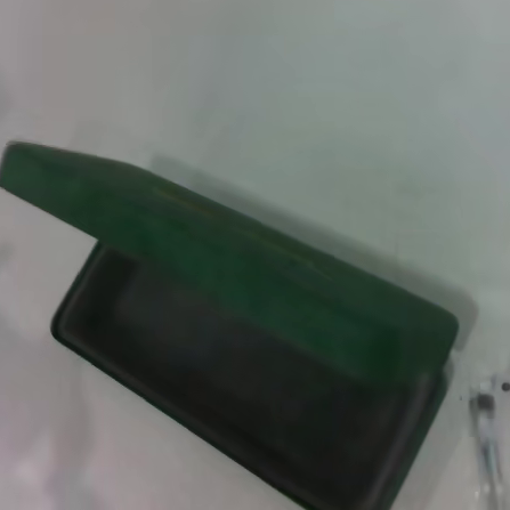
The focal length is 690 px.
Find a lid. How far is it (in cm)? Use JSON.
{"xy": [353, 321], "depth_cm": 18.6}
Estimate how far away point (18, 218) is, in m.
0.332
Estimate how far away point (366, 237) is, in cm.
26.9
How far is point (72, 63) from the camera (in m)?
0.352
